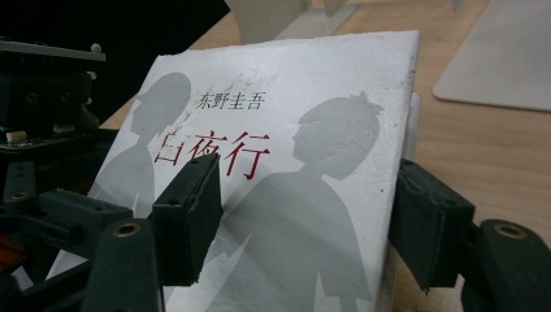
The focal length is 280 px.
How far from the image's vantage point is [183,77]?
165mm

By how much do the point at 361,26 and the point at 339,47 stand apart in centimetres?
21.0

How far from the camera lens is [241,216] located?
0.096m

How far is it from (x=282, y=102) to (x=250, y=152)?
0.025 metres

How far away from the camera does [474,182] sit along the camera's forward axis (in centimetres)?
14.2

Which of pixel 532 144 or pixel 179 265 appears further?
pixel 532 144

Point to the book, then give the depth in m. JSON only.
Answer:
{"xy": [293, 161], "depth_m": 0.097}

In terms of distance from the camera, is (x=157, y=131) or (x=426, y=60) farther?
(x=426, y=60)

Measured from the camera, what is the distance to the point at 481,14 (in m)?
0.217

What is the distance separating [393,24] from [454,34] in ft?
0.207

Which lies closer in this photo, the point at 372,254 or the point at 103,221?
the point at 372,254

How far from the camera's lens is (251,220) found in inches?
3.71

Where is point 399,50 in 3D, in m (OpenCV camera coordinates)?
(0.043, -0.036, 0.097)

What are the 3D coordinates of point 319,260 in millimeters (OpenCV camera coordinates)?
(13, 30, 80)

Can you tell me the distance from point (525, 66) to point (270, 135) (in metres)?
0.170

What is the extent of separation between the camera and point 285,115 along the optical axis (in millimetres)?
108

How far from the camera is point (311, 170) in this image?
3.64 inches

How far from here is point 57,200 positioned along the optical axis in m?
0.114
